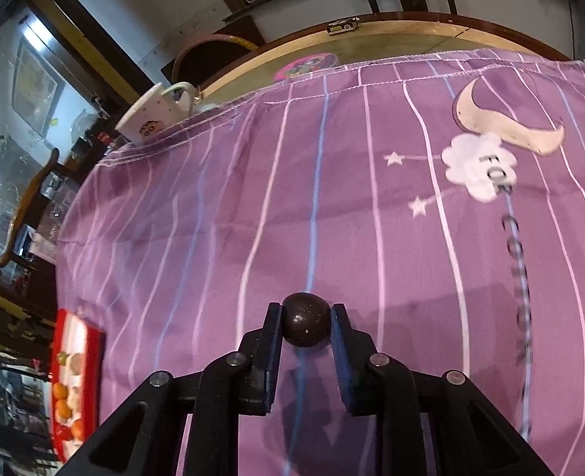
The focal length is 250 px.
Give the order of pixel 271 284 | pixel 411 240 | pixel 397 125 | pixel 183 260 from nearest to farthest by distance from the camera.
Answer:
1. pixel 411 240
2. pixel 271 284
3. pixel 397 125
4. pixel 183 260

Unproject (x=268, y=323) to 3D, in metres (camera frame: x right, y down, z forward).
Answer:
(-0.010, 0.035, 0.101)

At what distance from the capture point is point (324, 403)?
117 millimetres

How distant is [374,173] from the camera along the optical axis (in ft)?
0.562

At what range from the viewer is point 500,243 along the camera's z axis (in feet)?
0.336

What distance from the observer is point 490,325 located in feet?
0.293

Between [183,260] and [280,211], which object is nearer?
[280,211]

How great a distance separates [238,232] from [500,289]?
7.04 inches

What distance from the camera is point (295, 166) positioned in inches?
8.31

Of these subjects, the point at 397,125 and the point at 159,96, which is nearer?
the point at 397,125

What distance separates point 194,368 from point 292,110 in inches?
10.13

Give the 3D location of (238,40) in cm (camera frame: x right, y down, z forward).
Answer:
(-31.8, -111.5, 109.2)

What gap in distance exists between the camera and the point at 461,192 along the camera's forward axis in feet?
0.411

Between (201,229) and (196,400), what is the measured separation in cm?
18.1

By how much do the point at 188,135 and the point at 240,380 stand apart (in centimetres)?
35.3

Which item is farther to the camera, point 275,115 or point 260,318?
point 275,115

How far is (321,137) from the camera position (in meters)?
0.214

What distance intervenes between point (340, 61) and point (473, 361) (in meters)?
0.352

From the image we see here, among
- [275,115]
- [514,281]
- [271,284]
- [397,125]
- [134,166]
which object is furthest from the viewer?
[134,166]

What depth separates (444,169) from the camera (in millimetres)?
143

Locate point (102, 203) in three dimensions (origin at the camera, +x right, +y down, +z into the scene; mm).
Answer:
(-343, -64, 360)

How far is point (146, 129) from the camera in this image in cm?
30.4

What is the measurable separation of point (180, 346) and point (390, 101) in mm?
280
